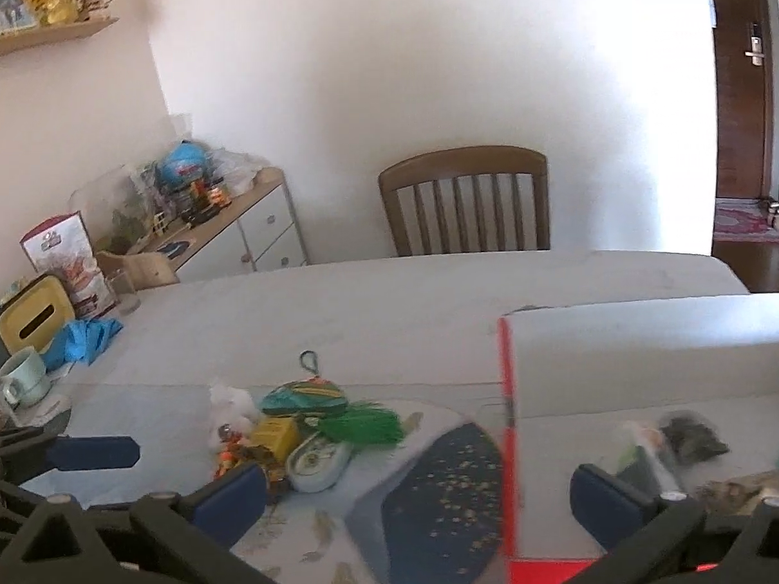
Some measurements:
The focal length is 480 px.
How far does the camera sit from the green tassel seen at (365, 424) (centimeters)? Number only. 43.2
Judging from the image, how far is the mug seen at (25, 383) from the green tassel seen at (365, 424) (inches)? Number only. 24.0
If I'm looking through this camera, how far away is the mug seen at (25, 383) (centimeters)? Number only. 58.2
